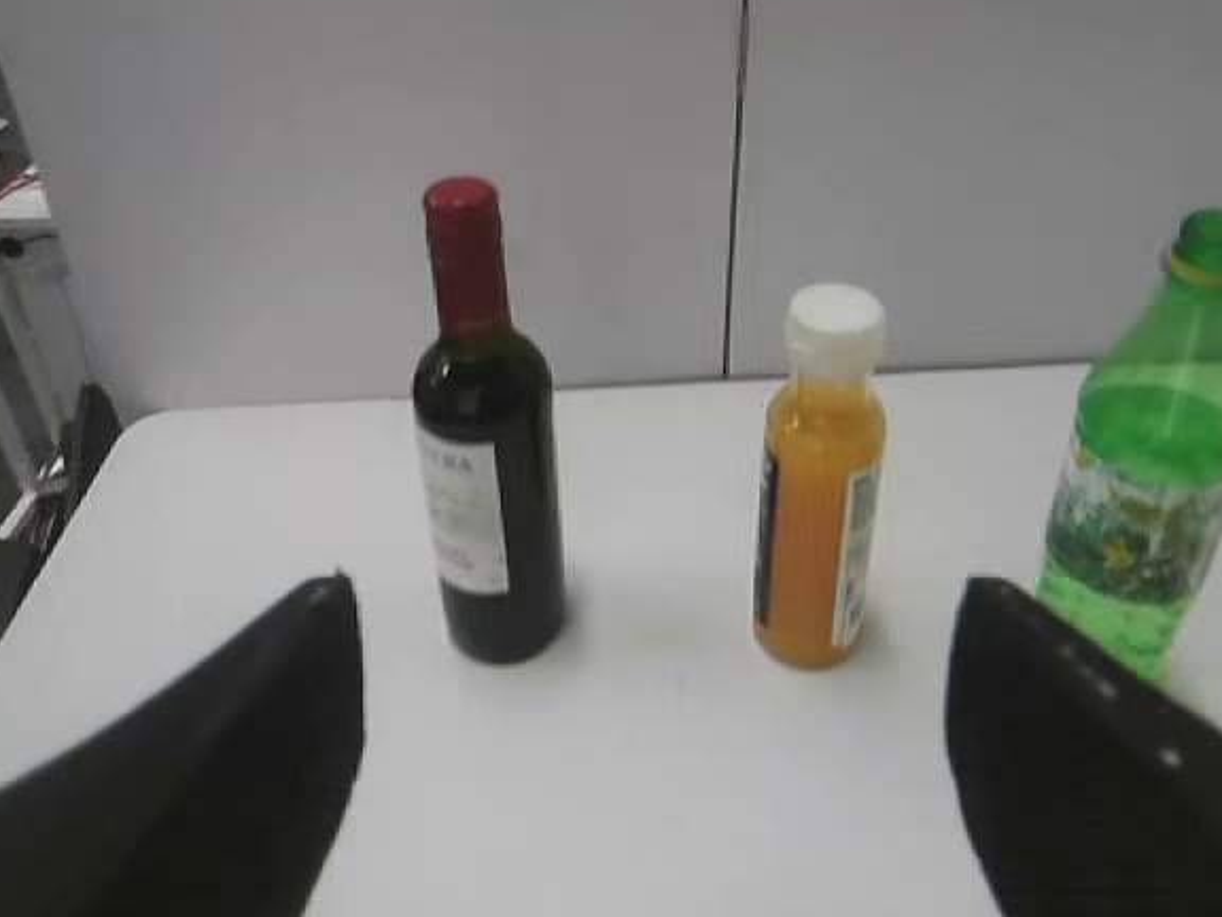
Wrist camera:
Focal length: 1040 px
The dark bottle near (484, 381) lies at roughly 0.428 meters from the camera.
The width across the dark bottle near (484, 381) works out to 0.056 meters.
